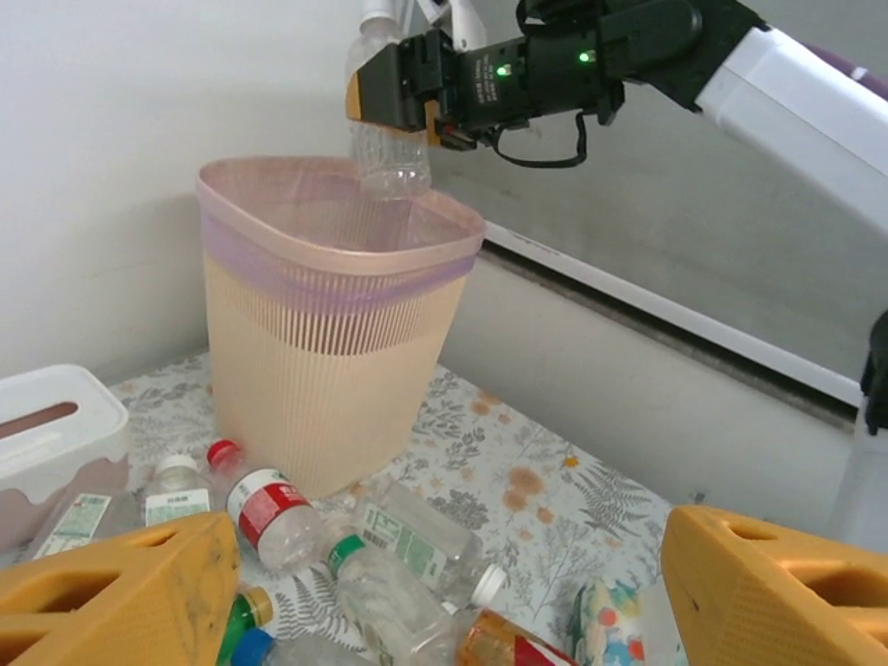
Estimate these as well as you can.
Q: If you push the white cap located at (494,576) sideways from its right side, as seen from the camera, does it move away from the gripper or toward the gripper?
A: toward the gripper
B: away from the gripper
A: A
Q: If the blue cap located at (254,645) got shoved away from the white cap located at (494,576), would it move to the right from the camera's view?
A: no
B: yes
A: A
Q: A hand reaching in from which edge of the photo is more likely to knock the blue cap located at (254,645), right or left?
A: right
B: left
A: B
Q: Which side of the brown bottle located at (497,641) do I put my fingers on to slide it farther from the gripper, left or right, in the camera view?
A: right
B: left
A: B
